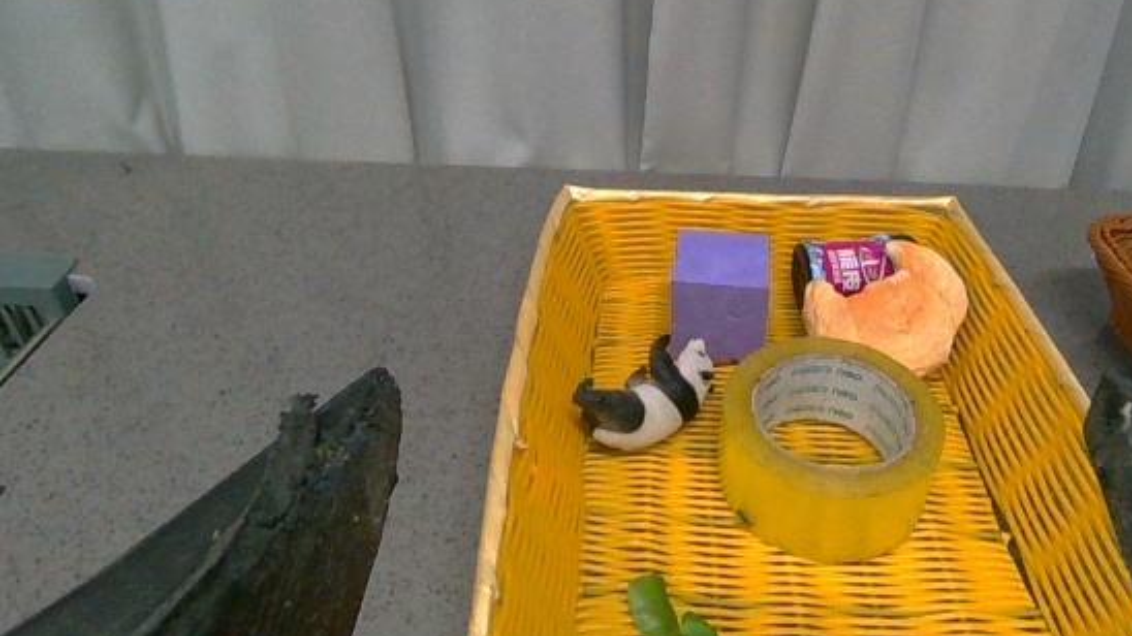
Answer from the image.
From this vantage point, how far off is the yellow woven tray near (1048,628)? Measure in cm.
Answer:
About 37.1 centimetres
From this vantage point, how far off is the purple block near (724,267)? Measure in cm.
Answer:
About 48.7 centimetres
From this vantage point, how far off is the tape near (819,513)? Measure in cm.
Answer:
About 37.4 centimetres
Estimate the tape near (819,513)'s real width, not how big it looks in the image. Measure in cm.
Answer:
About 9.9 centimetres
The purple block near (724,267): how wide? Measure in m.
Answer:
About 0.056 metres
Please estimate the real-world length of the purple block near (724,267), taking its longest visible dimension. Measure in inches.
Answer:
About 3.1 inches
